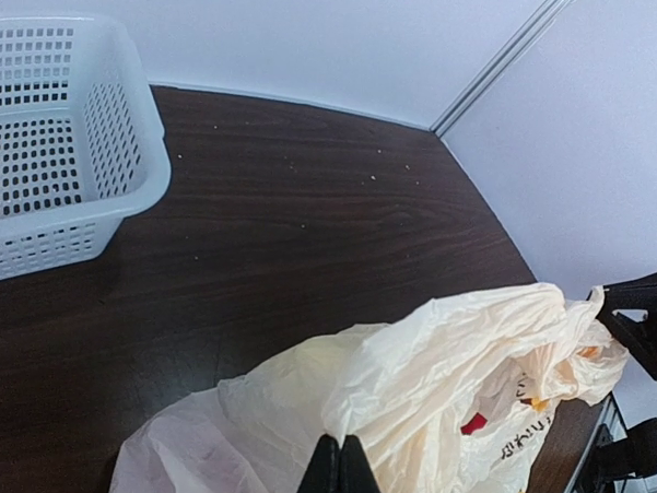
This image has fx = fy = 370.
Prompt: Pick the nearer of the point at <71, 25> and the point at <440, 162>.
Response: the point at <71, 25>

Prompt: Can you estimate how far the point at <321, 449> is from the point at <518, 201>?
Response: 77.2 cm

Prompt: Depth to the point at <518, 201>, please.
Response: 71.7 cm

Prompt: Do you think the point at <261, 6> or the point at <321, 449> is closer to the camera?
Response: the point at <321, 449>

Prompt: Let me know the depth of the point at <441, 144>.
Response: 77.4 cm

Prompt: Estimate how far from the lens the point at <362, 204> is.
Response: 47.8 cm

